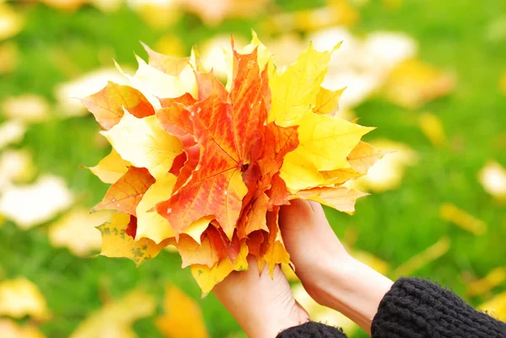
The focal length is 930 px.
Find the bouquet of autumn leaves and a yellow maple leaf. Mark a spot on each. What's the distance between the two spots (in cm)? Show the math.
Bouquet of autumn leaves: at (221, 158), depth: about 95.7 cm
Yellow maple leaf: at (320, 149), depth: about 96.6 cm
Gap in the image plane: about 10.3 cm
Depth gap = 96.6 - 95.7 = 0.9 cm
Total distance = sqrt(gap in the image plane^2 + depth gap^2) = sqrt(10.3^2 + 0.9^2) = 10.3 cm
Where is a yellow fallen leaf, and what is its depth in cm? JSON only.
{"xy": [298, 87], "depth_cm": 97.2}
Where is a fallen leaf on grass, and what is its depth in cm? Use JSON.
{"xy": [417, 84], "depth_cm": 173.2}
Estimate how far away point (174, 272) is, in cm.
137.0
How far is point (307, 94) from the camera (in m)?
0.97
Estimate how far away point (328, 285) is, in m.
1.06
